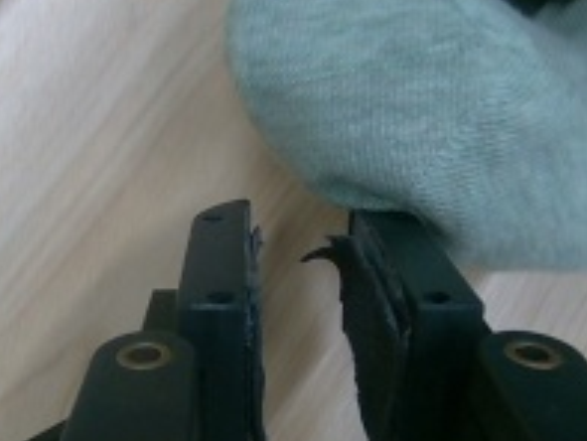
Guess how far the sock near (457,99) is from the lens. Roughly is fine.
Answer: I'd estimate 9 cm.
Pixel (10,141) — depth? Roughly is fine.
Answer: 11 cm, roughly.
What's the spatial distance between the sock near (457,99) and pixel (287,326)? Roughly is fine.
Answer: Looks like 5 cm.
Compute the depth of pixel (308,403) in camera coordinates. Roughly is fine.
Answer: The camera is 12 cm from pixel (308,403).
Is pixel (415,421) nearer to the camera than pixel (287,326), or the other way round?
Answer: pixel (415,421)
